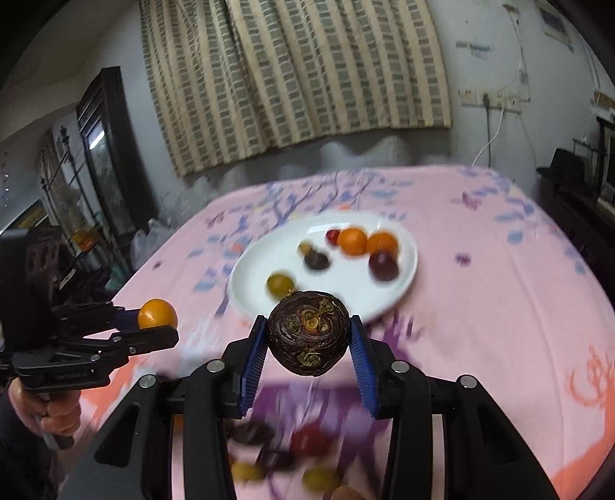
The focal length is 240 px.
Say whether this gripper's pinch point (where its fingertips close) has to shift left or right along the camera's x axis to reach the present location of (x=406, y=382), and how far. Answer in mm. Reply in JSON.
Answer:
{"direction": "right", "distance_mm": 31}

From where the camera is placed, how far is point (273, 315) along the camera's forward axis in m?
0.112

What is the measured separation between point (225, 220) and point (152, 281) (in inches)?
9.36

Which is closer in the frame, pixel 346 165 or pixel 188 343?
pixel 188 343

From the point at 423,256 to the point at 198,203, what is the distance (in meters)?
1.258

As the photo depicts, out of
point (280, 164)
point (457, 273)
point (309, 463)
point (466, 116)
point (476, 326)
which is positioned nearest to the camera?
point (309, 463)

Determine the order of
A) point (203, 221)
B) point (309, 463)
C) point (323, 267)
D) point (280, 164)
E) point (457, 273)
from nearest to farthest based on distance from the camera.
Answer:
point (309, 463)
point (457, 273)
point (323, 267)
point (203, 221)
point (280, 164)

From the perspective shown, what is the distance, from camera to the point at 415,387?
0.063 meters

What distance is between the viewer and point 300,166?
107.5 centimetres

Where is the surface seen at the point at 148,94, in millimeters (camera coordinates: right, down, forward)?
(-988, -1029, 924)

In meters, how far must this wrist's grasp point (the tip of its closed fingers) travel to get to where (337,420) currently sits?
0.107

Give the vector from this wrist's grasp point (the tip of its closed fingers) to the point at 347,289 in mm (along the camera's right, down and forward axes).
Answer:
(46, -3, 161)

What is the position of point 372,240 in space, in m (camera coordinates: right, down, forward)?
(0.084, -0.028, 0.306)

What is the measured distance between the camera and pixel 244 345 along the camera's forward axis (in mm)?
91

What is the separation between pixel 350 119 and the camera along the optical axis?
2.665 feet

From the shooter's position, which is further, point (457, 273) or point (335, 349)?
point (457, 273)

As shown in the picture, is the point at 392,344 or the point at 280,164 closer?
the point at 392,344

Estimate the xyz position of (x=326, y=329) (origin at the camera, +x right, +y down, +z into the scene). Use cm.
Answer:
(0.8, 3.2, 10.8)

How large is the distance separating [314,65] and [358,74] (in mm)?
193

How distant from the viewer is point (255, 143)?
33.78 inches

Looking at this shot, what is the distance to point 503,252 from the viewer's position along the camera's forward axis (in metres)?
0.254

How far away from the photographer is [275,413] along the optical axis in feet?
0.604

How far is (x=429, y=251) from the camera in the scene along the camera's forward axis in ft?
1.016

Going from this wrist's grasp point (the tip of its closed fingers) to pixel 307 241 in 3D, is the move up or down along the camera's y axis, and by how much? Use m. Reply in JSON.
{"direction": "up", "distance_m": 0.070}

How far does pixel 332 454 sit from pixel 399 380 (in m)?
0.135

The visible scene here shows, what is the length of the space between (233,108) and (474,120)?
3.456 ft

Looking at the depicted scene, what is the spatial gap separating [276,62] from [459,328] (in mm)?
1016
